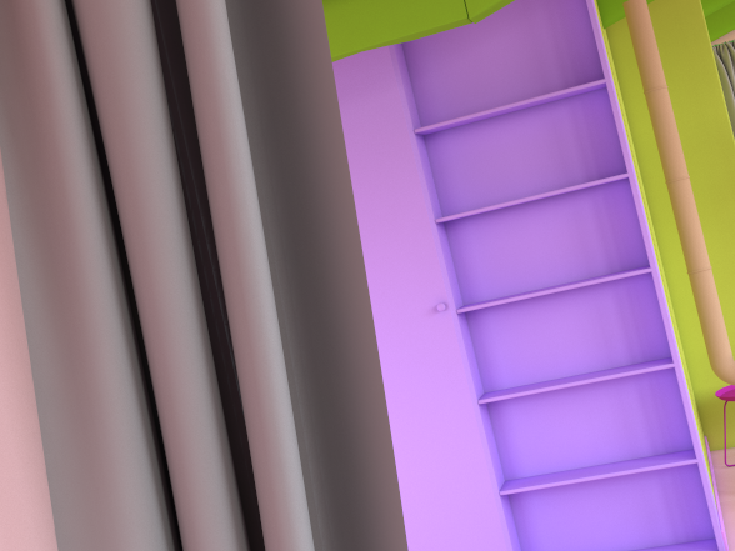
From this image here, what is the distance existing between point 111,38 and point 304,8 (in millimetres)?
185

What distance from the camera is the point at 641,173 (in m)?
7.48

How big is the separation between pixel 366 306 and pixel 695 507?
501 centimetres

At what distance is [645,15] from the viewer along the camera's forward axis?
6029mm

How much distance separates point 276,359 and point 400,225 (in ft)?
15.3

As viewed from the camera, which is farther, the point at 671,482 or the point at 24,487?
the point at 671,482

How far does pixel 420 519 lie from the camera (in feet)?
18.8

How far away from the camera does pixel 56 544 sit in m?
1.07

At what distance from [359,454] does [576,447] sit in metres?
4.84

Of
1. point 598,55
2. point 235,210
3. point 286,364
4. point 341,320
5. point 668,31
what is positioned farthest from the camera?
point 668,31

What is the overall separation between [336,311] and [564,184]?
15.5 ft

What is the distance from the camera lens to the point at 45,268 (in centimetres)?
110

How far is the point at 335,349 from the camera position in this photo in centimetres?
111

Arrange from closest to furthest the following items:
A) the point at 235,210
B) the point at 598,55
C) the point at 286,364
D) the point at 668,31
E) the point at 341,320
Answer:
the point at 235,210 → the point at 341,320 → the point at 286,364 → the point at 598,55 → the point at 668,31

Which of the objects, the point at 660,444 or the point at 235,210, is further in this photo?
the point at 660,444

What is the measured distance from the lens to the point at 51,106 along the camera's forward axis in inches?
42.0

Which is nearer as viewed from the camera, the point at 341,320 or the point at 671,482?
the point at 341,320

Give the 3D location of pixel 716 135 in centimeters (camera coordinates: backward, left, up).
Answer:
(-734, -230, 92)

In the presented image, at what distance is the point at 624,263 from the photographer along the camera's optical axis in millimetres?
5637

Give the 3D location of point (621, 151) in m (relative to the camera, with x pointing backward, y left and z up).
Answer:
(-5.60, -1.28, 0.62)

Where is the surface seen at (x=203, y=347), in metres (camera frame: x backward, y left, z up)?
(-1.05, 0.16, -0.07)

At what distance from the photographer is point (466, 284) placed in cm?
585

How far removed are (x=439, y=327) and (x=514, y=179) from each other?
0.87m
